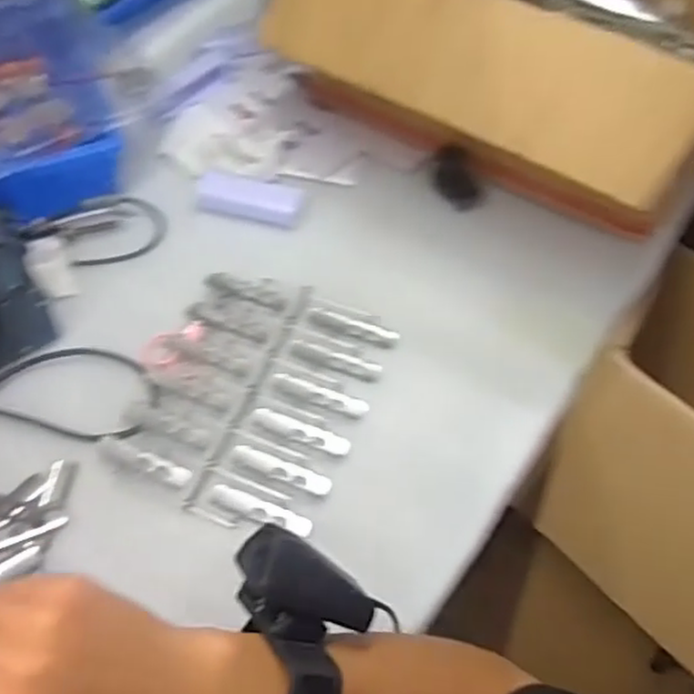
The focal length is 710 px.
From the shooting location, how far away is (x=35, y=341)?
0.592m

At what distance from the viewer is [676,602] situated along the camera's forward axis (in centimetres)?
63.3

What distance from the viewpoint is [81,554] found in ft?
1.622

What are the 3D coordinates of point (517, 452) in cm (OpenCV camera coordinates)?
(13.0, 8.6, 57.5)

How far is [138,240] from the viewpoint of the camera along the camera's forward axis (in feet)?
2.269

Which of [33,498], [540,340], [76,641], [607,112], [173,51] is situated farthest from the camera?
[173,51]

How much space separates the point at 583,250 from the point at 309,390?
0.301m

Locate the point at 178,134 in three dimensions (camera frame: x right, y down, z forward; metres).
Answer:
(-0.188, -0.227, 0.793)

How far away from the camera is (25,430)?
1.789 feet

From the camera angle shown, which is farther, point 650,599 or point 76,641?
point 650,599

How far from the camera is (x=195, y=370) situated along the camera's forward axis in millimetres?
605

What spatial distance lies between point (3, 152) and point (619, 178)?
0.513 m

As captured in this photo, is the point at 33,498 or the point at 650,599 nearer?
the point at 33,498

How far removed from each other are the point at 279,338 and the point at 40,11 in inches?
18.14

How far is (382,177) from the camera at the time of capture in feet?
2.482

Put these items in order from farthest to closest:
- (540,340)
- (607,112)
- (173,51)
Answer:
(173,51), (540,340), (607,112)

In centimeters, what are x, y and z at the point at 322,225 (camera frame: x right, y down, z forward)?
(-2.8, -11.4, 71.9)

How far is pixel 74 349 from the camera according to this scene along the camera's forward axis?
0.609 metres

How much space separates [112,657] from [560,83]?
1.795 feet

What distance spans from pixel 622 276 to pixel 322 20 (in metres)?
0.353

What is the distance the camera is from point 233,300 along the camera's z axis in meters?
0.651

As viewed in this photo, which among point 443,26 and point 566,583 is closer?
point 443,26

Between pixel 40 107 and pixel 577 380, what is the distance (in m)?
0.540
